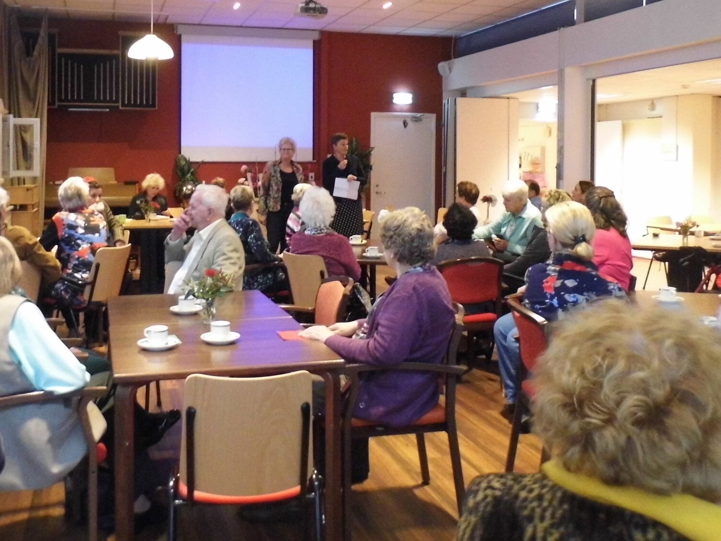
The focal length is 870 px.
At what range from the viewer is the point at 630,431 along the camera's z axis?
1199mm

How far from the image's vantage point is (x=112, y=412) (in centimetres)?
361

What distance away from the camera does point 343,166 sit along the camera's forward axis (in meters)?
9.16

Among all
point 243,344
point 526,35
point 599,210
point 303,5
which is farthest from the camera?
point 526,35

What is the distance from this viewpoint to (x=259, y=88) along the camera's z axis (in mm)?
12700

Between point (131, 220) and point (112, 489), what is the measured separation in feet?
19.7

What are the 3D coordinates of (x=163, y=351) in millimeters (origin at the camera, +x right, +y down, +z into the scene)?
(-737, 301, 3294)

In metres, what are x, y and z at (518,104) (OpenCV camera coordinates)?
(2.31, -2.44, 12.71)

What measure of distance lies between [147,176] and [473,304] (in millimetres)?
6576

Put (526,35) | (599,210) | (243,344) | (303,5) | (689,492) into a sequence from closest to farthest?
(689,492), (243,344), (599,210), (303,5), (526,35)

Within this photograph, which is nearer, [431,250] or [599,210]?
[431,250]

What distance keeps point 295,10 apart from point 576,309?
10194 millimetres

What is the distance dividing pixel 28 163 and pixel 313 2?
413cm

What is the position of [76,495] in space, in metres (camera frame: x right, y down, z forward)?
(-1.19, 0.95, 3.72)

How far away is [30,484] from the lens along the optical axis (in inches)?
119

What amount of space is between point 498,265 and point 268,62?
7.82 m

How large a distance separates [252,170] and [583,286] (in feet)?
30.5

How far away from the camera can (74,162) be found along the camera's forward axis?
1219 centimetres

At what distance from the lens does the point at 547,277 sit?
413cm

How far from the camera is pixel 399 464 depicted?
4.46 m

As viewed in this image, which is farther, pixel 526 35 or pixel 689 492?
pixel 526 35

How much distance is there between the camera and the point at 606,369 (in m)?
1.23

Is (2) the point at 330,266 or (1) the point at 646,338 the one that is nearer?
(1) the point at 646,338
